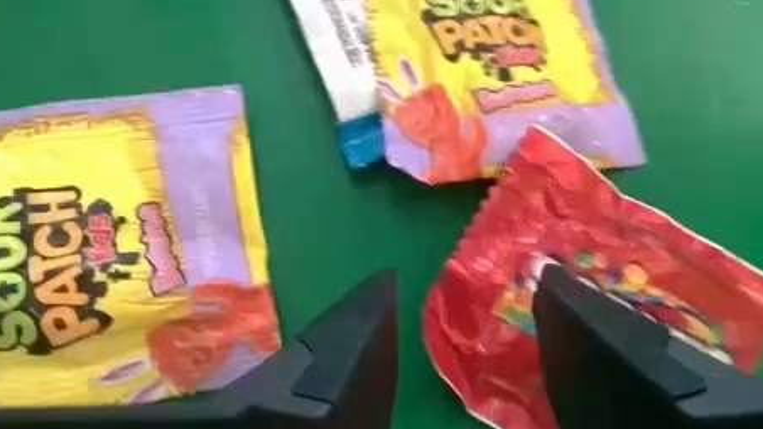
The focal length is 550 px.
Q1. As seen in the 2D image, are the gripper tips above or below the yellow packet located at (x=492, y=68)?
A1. Below

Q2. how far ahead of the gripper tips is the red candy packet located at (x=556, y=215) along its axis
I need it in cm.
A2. Roughly 3.6 centimetres

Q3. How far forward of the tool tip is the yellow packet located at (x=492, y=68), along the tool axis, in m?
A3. Roughly 0.060 metres

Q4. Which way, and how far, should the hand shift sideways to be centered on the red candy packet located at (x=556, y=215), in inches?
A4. 0.9 inches to the right

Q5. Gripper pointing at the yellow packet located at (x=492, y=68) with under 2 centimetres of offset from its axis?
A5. No

